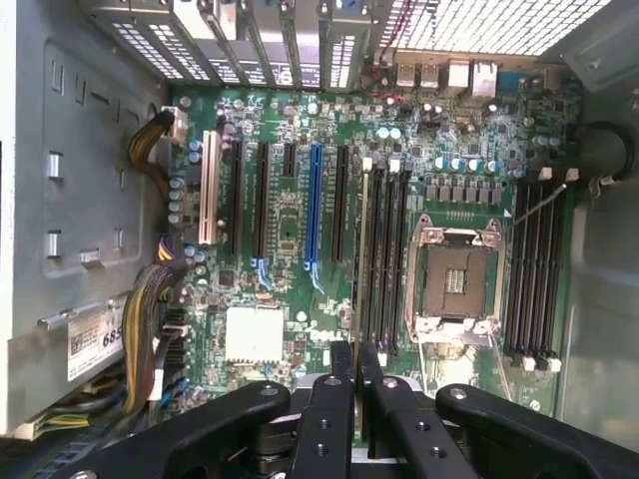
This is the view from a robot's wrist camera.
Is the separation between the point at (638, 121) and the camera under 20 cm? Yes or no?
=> no
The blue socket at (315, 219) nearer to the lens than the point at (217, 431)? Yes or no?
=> no
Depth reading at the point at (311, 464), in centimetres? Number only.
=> 7.2
